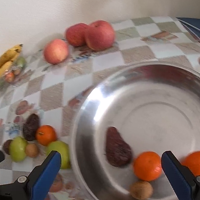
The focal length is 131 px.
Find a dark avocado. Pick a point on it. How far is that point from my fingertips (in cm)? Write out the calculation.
Where the fingertips would meet: pixel (111, 152), depth ~ 12.9 cm
Dark avocado: pixel (117, 150), depth ~ 15.5 cm
Ahead = object depth - fingertip depth = 15.5 - 12.9 = 2.6 cm
Right of the fingertips ~ 0.8 cm
Down from the fingertips ~ 0.5 cm
Total distance = sqrt(ahead**2 + right**2 + down**2) = sqrt(2.6**2 + 0.8**2 + 0.5**2) = 2.8 cm
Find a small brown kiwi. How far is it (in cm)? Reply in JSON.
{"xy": [141, 190], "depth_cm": 13.4}
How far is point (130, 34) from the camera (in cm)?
32.0
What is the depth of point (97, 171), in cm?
16.7
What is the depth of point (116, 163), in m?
0.154
